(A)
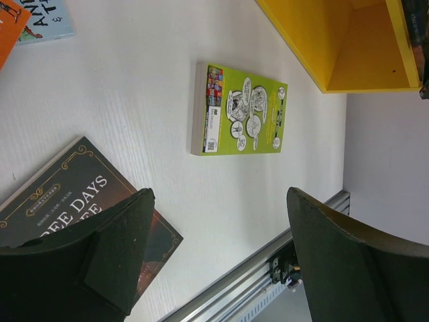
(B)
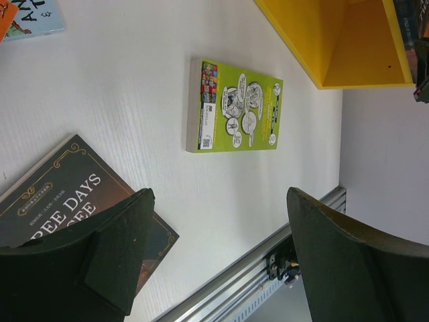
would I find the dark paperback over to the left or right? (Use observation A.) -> left
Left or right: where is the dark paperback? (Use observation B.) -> left
